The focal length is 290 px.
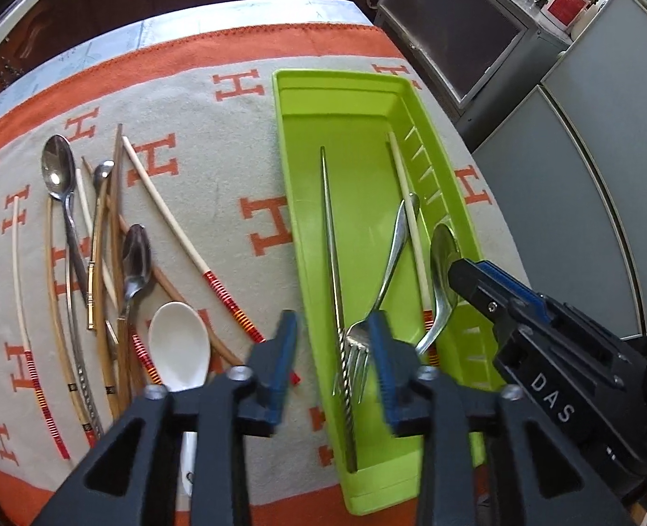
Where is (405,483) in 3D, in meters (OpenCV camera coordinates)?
(0.046, 0.134, 0.131)

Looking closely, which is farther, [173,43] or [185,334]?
[173,43]

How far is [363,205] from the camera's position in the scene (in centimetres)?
21.4

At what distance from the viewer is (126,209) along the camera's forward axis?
182mm

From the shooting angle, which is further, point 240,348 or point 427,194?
point 427,194

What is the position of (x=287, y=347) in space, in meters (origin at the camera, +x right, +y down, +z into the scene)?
(-0.013, 0.029, 0.096)

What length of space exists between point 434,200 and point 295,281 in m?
0.119

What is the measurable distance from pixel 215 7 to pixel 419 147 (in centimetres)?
36.5

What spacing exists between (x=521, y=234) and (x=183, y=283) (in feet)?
2.224

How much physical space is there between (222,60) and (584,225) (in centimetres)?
65.2

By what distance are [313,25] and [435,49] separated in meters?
0.542

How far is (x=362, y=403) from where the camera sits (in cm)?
17.5

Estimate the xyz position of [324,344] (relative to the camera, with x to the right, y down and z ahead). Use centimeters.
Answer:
(0.0, 5.2, 18.2)

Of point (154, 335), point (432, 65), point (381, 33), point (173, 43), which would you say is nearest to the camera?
point (154, 335)

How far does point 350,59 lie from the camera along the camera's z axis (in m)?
0.266

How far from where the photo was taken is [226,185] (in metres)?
0.201

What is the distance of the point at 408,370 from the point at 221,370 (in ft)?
0.423

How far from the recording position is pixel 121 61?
0.217 m

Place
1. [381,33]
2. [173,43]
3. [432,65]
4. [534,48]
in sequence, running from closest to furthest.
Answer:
1. [173,43]
2. [381,33]
3. [534,48]
4. [432,65]

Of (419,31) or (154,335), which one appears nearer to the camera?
(154,335)

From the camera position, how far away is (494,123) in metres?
0.597

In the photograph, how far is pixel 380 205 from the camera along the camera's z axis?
0.217m

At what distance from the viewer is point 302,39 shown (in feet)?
0.870
